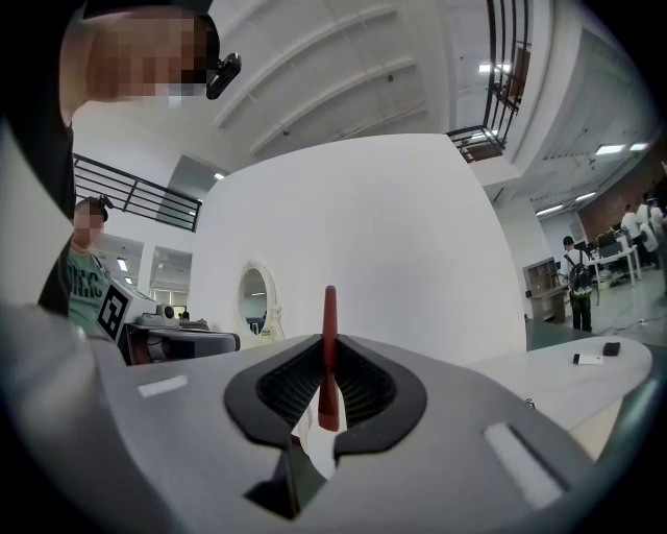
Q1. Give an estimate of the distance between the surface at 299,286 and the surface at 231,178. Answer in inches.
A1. They're about 91.2 inches apart.

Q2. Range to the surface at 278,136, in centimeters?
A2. The camera is 395.3 centimeters from the surface at 278,136.

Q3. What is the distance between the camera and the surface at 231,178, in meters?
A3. It's about 2.095 meters away.

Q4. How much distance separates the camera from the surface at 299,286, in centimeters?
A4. I'd say 104.2 centimeters.

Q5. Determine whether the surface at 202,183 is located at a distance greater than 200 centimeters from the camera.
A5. yep

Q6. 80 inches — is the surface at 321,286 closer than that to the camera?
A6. yep

